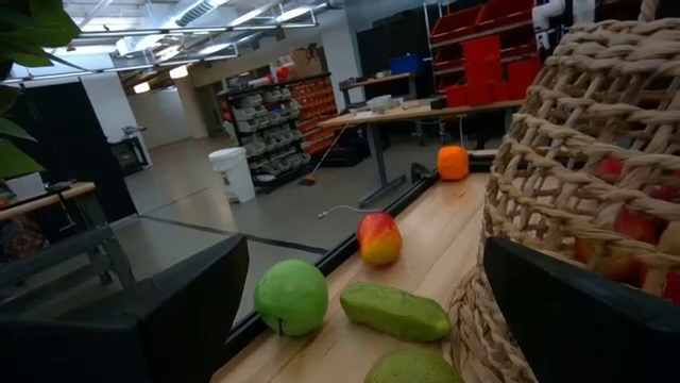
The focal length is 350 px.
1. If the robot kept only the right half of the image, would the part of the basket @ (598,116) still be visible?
yes
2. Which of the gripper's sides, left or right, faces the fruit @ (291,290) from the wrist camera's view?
left
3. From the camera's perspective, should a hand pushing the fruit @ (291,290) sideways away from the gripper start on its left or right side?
right
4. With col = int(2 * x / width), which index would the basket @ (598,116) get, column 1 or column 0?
column 1
